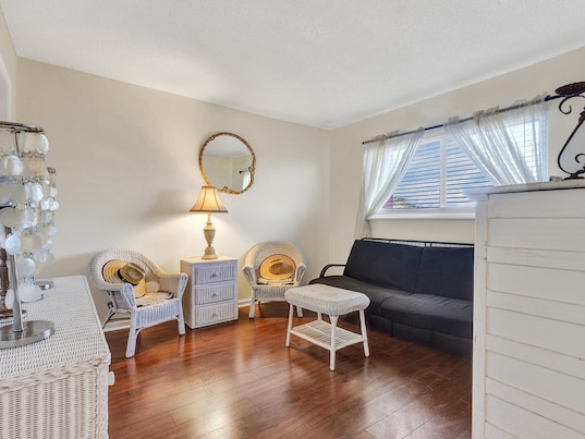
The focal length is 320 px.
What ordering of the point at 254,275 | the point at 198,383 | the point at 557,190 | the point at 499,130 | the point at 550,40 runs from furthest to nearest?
the point at 254,275, the point at 499,130, the point at 550,40, the point at 198,383, the point at 557,190

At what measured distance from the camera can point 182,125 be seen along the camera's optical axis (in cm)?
336

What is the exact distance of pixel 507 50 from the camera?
252cm

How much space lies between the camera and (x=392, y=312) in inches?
106

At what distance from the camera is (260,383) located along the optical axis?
6.69ft

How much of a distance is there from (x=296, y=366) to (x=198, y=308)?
1245 mm

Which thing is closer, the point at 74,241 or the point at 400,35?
the point at 400,35

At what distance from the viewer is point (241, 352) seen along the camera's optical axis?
2.52 metres

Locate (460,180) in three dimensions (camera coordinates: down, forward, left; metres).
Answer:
(-0.39, 3.22, -1.68)

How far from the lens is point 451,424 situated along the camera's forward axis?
167cm

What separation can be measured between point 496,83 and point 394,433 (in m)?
2.98

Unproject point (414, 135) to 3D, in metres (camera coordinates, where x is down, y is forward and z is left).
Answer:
(-0.90, 3.46, -1.31)

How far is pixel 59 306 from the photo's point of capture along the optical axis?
1.14m

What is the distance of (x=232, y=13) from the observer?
6.70 feet

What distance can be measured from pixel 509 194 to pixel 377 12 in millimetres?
1551

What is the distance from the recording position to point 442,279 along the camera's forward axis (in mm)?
2964

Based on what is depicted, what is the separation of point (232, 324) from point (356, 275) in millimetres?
1481

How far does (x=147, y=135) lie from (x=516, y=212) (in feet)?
10.3

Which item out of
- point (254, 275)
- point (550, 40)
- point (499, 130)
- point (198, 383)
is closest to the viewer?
point (198, 383)

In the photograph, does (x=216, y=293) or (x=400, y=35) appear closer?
(x=400, y=35)

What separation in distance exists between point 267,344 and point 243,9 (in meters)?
2.49

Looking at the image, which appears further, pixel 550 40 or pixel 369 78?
pixel 369 78

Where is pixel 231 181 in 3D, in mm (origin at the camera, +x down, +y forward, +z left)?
(-448, 3725, 727)
